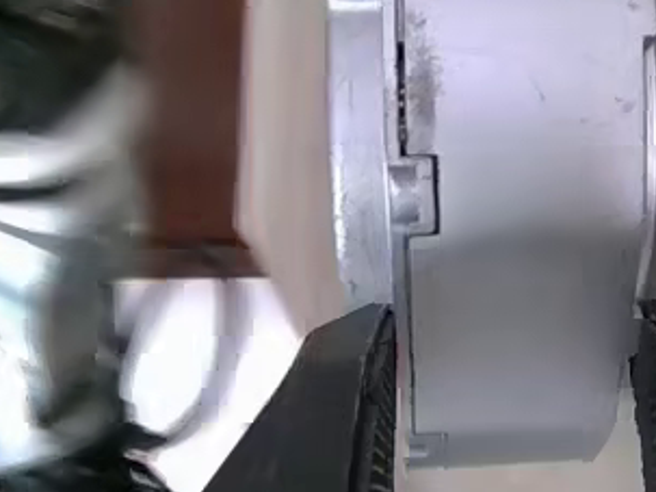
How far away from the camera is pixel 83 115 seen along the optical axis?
24.5cm

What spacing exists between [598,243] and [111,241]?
8.64 inches

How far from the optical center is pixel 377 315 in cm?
9.0

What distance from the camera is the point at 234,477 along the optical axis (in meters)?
0.07

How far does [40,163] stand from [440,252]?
0.610 feet

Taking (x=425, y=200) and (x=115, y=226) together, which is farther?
(x=115, y=226)

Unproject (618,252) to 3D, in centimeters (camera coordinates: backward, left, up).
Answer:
(-8.8, -3.1, -0.1)

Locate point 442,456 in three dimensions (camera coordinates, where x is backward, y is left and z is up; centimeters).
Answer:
(-9.8, -1.3, -2.4)

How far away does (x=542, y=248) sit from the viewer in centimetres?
8.8

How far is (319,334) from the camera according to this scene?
8.8 cm

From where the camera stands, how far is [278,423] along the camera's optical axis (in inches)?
2.84

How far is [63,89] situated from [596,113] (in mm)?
187

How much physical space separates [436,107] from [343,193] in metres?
0.02

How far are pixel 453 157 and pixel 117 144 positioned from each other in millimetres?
191

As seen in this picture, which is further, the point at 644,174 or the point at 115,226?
the point at 115,226

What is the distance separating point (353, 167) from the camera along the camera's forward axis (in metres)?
0.10

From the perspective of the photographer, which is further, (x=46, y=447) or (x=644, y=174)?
(x=46, y=447)

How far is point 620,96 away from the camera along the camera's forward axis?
8.3 cm

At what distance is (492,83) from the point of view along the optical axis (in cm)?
8.5

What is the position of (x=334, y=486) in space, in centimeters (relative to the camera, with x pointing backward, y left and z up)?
(-6.5, -0.1, -1.8)

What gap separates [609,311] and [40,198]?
0.21 meters
